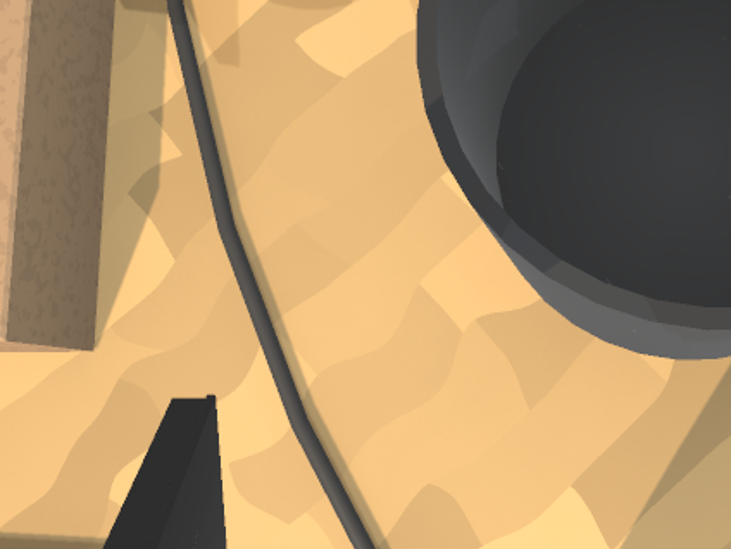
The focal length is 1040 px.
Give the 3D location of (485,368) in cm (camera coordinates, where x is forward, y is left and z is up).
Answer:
(22.0, -2.6, -2.0)

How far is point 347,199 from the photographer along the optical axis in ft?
0.76

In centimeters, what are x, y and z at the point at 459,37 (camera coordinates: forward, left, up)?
(16.8, -1.5, 3.9)

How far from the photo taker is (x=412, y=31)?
0.766 feet

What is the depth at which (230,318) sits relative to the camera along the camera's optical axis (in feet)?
0.77

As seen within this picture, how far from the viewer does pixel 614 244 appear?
212 millimetres

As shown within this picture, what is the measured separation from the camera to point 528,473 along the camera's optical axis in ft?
0.70

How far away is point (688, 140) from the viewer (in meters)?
0.21

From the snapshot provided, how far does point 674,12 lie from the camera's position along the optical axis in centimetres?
21.5

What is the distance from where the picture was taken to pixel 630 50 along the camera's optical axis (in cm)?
21.7

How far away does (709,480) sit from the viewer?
20.6 centimetres
